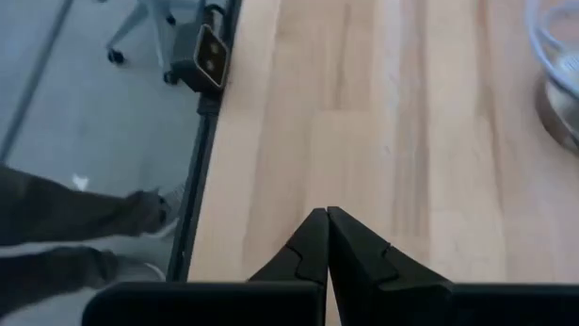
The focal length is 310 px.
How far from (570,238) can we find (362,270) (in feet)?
0.678

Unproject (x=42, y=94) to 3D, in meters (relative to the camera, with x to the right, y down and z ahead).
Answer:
(-1.371, -0.379, 1.703)

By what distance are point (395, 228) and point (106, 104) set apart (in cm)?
169.7

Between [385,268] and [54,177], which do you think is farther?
[54,177]

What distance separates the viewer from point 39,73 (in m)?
1.769

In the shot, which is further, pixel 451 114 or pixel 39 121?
pixel 39 121

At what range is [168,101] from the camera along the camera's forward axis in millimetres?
1440

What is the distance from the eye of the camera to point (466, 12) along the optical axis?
255 mm

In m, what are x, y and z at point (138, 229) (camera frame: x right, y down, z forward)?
(-0.520, 0.229, 1.051)

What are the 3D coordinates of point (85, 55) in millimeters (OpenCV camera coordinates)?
(-1140, -602, 1710)

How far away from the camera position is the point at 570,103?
0.198m

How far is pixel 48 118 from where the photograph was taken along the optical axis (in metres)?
1.629

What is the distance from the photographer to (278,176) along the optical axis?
0.254m

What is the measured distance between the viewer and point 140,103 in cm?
148.5

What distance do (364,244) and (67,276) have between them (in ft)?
3.587

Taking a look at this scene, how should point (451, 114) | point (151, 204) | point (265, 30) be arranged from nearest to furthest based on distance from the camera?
1. point (451, 114)
2. point (265, 30)
3. point (151, 204)

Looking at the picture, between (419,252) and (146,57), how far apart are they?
1.703 meters

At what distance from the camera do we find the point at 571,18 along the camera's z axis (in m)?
0.230

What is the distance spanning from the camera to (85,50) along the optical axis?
67.75 inches

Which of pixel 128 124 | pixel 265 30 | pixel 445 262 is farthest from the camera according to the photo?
pixel 128 124

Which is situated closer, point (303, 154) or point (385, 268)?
point (385, 268)

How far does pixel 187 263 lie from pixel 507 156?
0.258 m

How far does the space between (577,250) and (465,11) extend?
19.9cm
